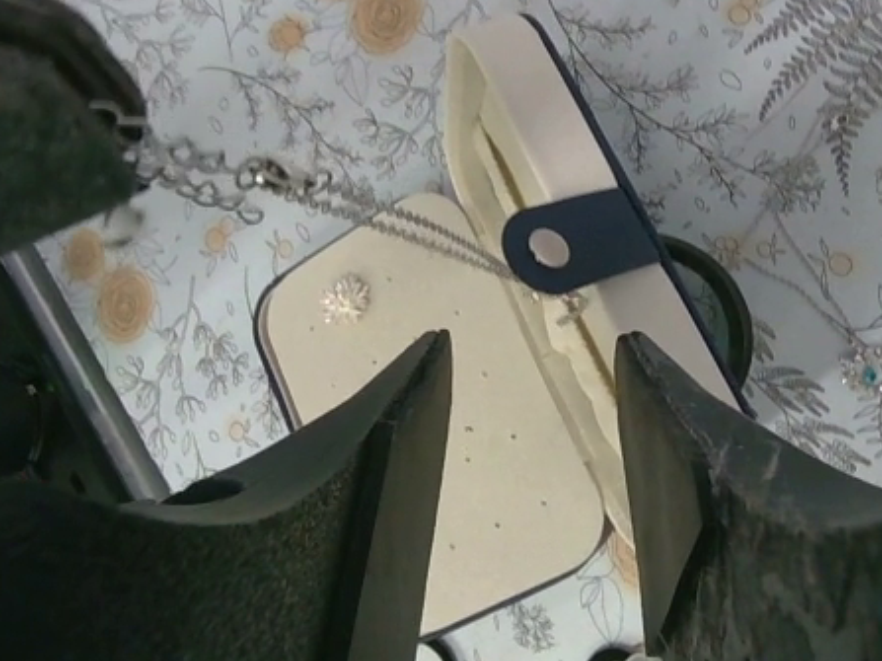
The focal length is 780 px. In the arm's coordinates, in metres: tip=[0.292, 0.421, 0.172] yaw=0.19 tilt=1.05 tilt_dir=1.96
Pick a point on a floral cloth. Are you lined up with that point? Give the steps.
Floral cloth: at (849, 4)
Going straight down, the gripper lands at: (678, 354)
Error right in the image ≈ 0.070 m
Error up in the image ≈ 0.131 m
Image right, in the arm's axes = (cos(yaw), sin(yaw)) = (cos(0.19), sin(0.19)) = (0.982, 0.189)
Image up, in the arm's axes = (-sin(yaw), cos(yaw)) = (-0.189, 0.982)
Move = error right × image right + error up × image up = 0.070 × (0.982, 0.189) + 0.131 × (-0.189, 0.982) = (0.044, 0.142) m
Goal = tip + move = (0.292, 0.421) + (0.044, 0.142) = (0.336, 0.563) m
Distance to move = √(0.044² + 0.142²) = 0.149 m
Lined up (within 0.02 m)? 0.149 ≥ 0.02, so no
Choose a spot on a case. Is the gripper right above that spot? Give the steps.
Case: at (533, 474)
Going straight down, the gripper lands at: (678, 354)
Error right in the image ≈ -0.048 m
Error up in the image ≈ -0.044 m
Image right, in the arm's axes = (cos(yaw), sin(yaw)) = (cos(0.19), sin(0.19)) = (0.982, 0.189)
Image up, in the arm's axes = (-sin(yaw), cos(yaw)) = (-0.189, 0.982)
Move = error right × image right + error up × image up = -0.048 × (0.982, 0.189) + (-0.044) × (-0.189, 0.982) = (-0.039, -0.052) m
Goal = tip + move = (0.292, 0.421) + (-0.039, -0.052) = (0.253, 0.369) m
Distance to move = √((-0.039)² + (-0.052)²) = 0.065 m
Lined up (within 0.02 m)? 0.065 ≥ 0.02, so no
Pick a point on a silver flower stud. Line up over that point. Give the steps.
Silver flower stud: at (344, 302)
Going straight down, the gripper lands at: (678, 354)
Error right in the image ≈ -0.128 m
Error up in the image ≈ 0.022 m
Image right, in the arm's axes = (cos(yaw), sin(yaw)) = (cos(0.19), sin(0.19)) = (0.982, 0.189)
Image up, in the arm's axes = (-sin(yaw), cos(yaw)) = (-0.189, 0.982)
Move = error right × image right + error up × image up = -0.128 × (0.982, 0.189) + 0.022 × (-0.189, 0.982) = (-0.130, -0.003) m
Goal = tip + move = (0.292, 0.421) + (-0.130, -0.003) = (0.162, 0.418) m
Distance to move = √((-0.130)² + (-0.003)²) = 0.130 m
Lined up already (within 0.02 m)? 0.130 ≥ 0.02, so no
